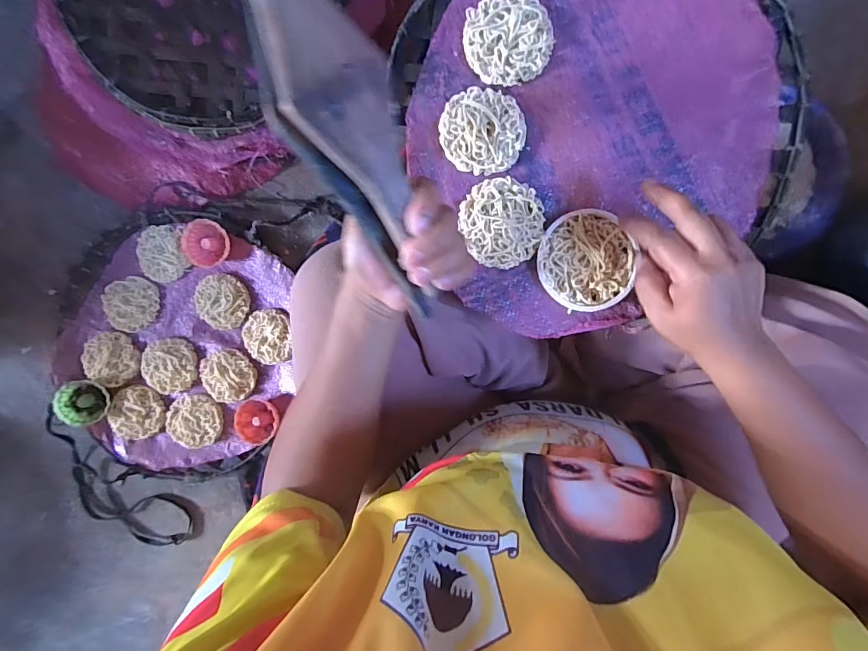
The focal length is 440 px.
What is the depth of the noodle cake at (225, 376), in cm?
60.7
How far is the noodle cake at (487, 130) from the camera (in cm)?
38.3
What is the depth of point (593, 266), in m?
0.38
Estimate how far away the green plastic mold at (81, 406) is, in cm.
60.9
